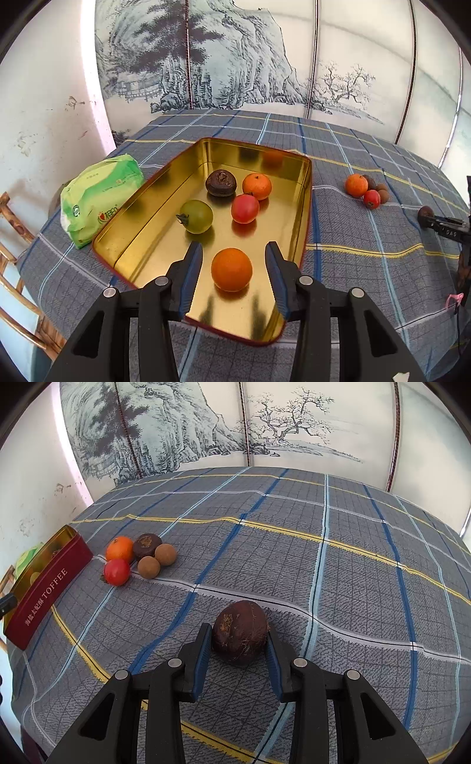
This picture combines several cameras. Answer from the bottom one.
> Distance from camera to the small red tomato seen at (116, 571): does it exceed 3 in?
yes
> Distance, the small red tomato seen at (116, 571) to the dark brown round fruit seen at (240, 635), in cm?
14.8 cm
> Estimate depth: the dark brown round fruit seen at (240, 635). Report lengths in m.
0.101 m
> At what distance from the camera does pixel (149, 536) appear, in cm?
19.3 cm
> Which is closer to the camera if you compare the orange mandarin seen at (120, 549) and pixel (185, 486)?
the orange mandarin seen at (120, 549)
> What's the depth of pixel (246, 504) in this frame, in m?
0.263 m
